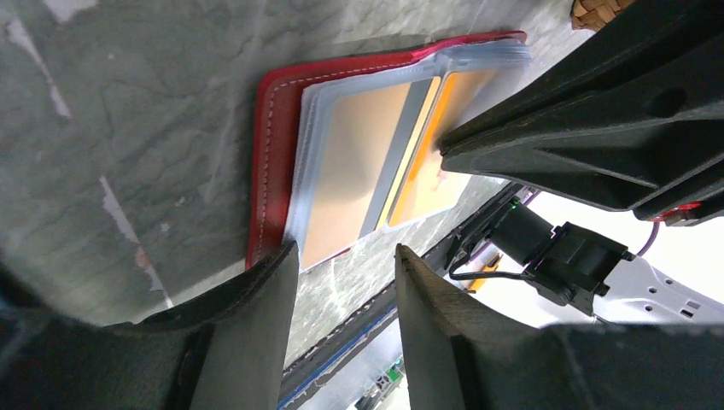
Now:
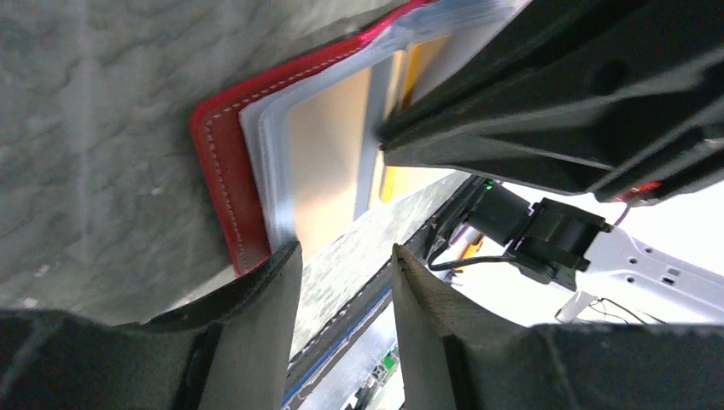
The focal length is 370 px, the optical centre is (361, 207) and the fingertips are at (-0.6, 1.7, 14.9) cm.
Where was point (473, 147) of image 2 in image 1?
[527, 159]
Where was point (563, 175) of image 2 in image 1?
[608, 191]
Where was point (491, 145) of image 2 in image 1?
[545, 158]
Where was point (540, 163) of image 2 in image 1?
[587, 179]
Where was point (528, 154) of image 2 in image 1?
[579, 168]
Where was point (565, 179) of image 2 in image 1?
[609, 195]
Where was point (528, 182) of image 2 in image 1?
[573, 195]
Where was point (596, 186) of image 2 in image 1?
[639, 204]
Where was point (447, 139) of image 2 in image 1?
[507, 149]
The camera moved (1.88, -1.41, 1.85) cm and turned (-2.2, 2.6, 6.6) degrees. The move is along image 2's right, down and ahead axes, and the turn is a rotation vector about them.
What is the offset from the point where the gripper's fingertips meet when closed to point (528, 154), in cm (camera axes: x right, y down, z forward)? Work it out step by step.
In image 1: (579, 168)
Lens distortion: small
Corrected for the turn = (579, 168) rotated by (2.2, -2.6, -6.6) degrees = (552, 131)
Shift in x = 552 - 528 = 24 px
Pixels from centre = 552 - 361 = 191 px
Depth = (focal length * move right - pixels from centre * move ahead) / shift = (370 * 1.88 - 191 * 1.85) / 24 = (695.6 - 353.35) / 24 = 342.25 / 24 = 14.3 cm
Right of the camera = (x - centre x) * depth / focal length = (528 - 361) * 14.3 / 370 = 6.5 cm
Down from the camera = (y - centre y) * depth / focal length = (154 - 207) * 14.3 / 370 = -2.0 cm
Offset = (right, down, depth) - fingertips = (6.5, -2.0, 14.3) - (-0.6, 1.7, 14.9) = (7.1, -3.7, -0.6) cm
Between the fingers? no
